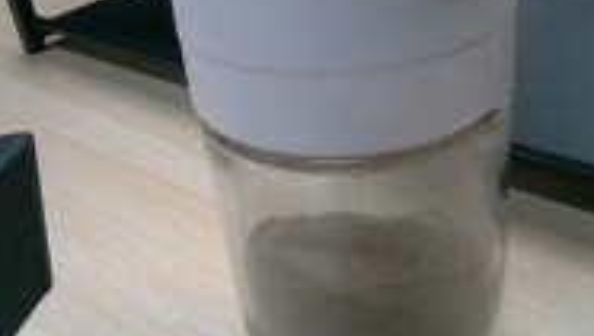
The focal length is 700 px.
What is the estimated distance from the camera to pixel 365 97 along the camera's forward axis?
0.11 meters

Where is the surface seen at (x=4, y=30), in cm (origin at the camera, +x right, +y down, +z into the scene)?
(-19.0, -9.0, 44.9)

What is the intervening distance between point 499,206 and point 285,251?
0.04m

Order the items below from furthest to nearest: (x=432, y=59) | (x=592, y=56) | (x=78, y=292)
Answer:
(x=592, y=56) > (x=78, y=292) > (x=432, y=59)

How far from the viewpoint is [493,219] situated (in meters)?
0.14

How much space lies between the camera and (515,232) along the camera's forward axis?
0.22 m

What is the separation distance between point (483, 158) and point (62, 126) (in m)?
0.24

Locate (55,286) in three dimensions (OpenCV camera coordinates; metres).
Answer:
(-0.076, 0.037, 0.225)

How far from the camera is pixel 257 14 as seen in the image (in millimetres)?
105

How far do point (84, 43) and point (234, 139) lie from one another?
1.035 ft

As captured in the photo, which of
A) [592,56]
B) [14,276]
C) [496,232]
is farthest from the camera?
[592,56]

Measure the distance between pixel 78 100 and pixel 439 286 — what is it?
0.25 metres

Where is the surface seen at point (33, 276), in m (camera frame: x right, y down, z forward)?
(-0.033, 0.014, 0.090)

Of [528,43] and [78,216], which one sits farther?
[528,43]

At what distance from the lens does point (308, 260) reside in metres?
0.13

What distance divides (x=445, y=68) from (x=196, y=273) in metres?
0.13

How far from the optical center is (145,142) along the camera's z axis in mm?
297

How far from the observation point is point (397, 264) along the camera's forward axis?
0.432 ft

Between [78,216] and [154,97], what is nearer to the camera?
[78,216]

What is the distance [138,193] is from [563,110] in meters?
0.17

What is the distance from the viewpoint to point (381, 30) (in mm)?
103

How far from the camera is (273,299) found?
0.477 ft

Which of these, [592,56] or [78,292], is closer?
[78,292]
